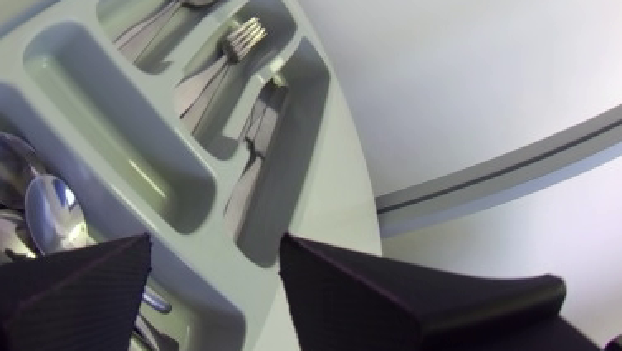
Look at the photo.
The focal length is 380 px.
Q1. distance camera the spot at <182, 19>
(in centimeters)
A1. 28.4 cm

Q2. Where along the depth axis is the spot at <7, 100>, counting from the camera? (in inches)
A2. 4.5 in

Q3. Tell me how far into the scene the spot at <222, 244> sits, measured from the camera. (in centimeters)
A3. 19.7 cm

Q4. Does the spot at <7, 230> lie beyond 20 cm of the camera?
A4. nope

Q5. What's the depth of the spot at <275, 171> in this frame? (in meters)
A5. 0.308 m

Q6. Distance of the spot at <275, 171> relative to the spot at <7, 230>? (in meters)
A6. 0.216 m

